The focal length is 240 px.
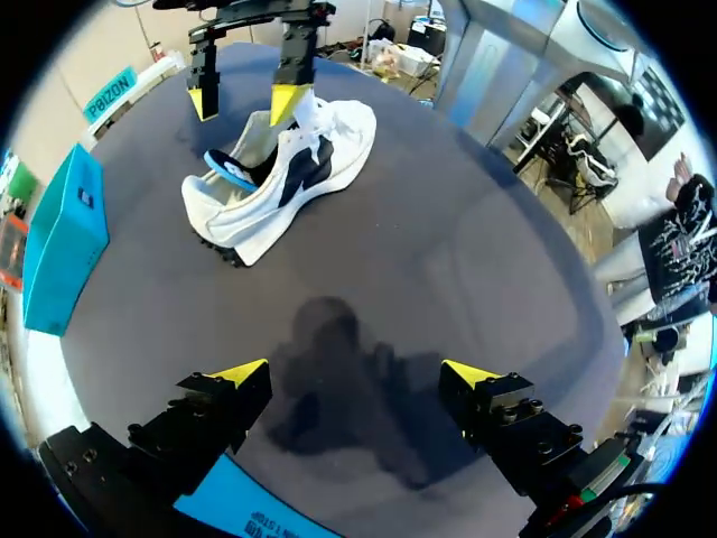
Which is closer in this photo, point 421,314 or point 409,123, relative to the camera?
point 421,314

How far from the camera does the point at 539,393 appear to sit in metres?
0.242

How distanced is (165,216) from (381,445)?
442mm

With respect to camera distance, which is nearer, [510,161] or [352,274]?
[352,274]

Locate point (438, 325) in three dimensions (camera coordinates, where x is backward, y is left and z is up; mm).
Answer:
(-262, -96, -60)

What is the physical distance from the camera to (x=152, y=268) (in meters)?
0.253

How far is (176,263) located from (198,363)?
0.139 metres

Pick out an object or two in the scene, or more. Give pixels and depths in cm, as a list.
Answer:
- shoe [280,181]: 20.8 cm

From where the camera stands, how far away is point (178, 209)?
0.281 m

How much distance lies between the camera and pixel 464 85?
47.0 cm

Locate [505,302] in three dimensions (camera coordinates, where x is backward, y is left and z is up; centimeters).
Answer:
(-27.7, -20.4, -3.8)

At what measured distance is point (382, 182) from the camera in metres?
0.311

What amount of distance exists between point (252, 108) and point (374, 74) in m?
1.960

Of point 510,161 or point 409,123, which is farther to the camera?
point 510,161

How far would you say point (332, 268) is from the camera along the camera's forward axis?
0.272 m

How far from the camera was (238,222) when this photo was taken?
0.677ft

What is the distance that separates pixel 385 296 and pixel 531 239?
10.68 inches

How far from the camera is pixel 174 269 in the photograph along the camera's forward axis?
25.6cm
